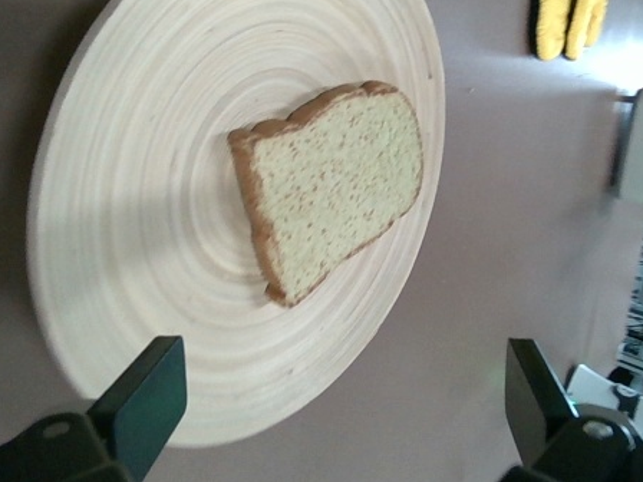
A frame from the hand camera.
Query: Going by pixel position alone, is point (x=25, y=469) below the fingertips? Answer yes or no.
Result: Yes.
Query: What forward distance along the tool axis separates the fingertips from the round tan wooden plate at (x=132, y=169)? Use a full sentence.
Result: Moving straight along its axis, the tool tip reaches the level of the round tan wooden plate at (x=132, y=169) after 94 mm.
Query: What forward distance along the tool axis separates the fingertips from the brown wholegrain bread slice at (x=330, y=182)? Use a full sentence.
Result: Moving straight along its axis, the tool tip reaches the level of the brown wholegrain bread slice at (x=330, y=182) after 196 mm.
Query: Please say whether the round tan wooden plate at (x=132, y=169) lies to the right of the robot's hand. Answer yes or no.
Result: No.
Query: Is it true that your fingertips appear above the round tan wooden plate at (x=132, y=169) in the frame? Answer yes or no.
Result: No.
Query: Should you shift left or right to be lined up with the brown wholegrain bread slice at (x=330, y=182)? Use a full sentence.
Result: In this image, the brown wholegrain bread slice at (x=330, y=182) sits on the gripper's left.
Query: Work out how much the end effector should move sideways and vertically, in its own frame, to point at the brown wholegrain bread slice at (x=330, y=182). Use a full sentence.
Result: The sideways and vertical offset from the gripper's axis to the brown wholegrain bread slice at (x=330, y=182) is 22 mm left and 32 mm up.
